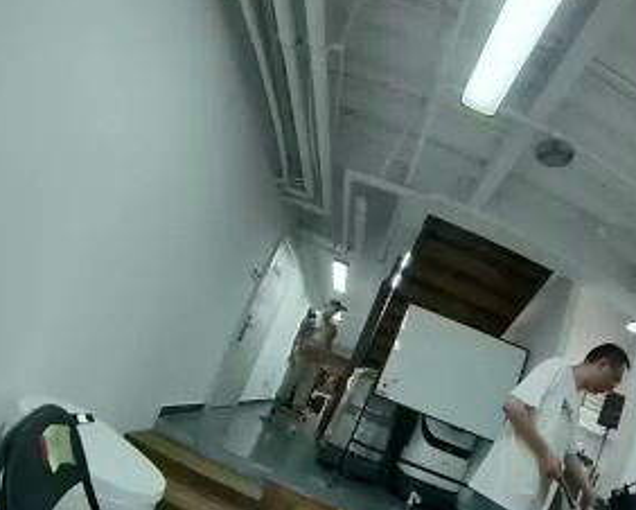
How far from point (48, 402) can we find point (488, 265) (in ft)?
11.71

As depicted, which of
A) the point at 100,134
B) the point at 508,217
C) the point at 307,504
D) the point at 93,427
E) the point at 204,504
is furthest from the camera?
the point at 508,217

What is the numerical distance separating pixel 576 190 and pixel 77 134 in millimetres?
2975

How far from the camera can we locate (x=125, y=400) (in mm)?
1923

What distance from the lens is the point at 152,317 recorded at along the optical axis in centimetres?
205.9

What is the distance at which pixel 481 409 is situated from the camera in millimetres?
2645

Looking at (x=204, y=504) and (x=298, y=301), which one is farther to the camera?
(x=298, y=301)

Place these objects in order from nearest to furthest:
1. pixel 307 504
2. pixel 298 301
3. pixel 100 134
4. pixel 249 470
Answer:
pixel 100 134, pixel 307 504, pixel 249 470, pixel 298 301

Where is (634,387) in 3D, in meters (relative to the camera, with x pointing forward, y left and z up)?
(2.182, -2.851, -0.989)

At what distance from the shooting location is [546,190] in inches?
94.18

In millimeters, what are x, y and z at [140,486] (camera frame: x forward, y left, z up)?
(932, 643, -764)

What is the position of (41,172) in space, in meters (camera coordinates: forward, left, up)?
(1.118, 1.008, 0.360)

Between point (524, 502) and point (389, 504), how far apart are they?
1669 millimetres

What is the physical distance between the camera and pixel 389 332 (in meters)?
4.03

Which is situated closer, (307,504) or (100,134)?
(100,134)

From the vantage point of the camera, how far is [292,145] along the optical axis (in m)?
2.89

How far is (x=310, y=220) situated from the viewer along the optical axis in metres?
4.22

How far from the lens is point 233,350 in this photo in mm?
3656

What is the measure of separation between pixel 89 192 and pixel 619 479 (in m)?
4.05

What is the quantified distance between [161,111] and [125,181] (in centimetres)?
39.1

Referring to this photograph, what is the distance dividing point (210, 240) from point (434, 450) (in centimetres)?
276.3

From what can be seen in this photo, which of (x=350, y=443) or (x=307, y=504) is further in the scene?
(x=350, y=443)

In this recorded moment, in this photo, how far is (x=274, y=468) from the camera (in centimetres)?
228.9
